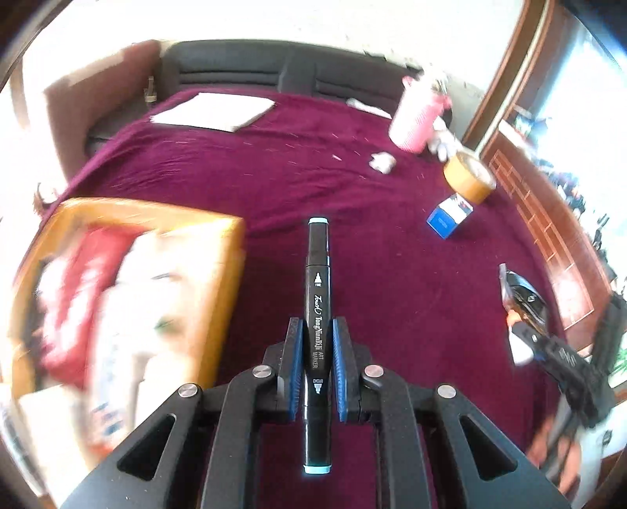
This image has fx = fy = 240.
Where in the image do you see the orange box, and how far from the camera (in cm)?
(229, 274), 17.9cm
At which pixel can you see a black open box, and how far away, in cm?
no black open box in this image
